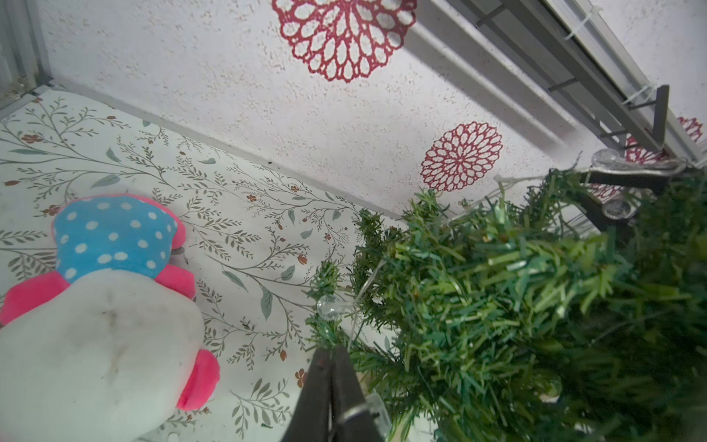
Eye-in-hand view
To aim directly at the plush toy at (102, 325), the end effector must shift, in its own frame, down.
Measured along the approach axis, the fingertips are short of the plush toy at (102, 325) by 2.2 in.
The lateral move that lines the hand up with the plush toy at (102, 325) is 6.2 in to the left.
